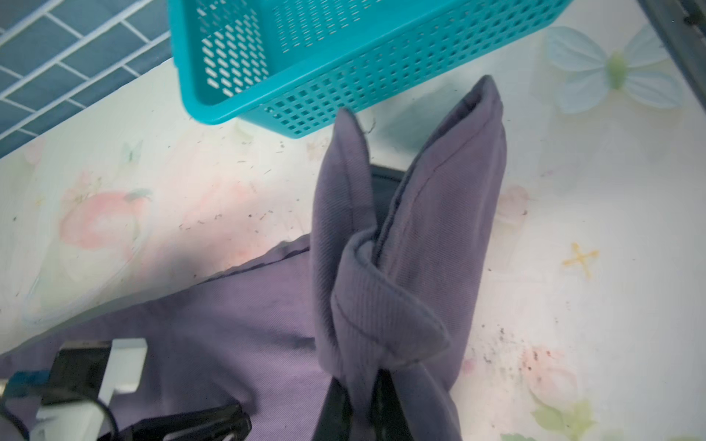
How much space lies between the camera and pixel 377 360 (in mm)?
86

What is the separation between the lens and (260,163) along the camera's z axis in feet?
0.976

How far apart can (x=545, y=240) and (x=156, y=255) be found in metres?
0.429

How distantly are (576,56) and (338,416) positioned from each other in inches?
12.62

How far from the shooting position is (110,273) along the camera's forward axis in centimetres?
33.2

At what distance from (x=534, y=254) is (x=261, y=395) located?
10.83 inches

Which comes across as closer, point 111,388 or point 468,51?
point 111,388

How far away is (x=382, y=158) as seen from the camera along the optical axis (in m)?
0.256

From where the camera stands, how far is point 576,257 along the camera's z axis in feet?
0.660

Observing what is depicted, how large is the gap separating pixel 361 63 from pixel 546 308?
9.29 inches

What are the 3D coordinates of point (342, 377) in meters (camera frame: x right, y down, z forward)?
(-0.005, 0.046, 0.081)

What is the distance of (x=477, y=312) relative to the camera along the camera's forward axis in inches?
8.38

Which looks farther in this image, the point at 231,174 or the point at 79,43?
the point at 79,43

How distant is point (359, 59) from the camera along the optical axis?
7.48 inches

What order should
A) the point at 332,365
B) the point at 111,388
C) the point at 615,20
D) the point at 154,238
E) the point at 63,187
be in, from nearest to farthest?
the point at 332,365
the point at 111,388
the point at 615,20
the point at 154,238
the point at 63,187

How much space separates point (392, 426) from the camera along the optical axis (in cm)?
6.3

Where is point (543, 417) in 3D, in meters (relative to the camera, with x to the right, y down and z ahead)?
(0.143, 0.136, 0.191)
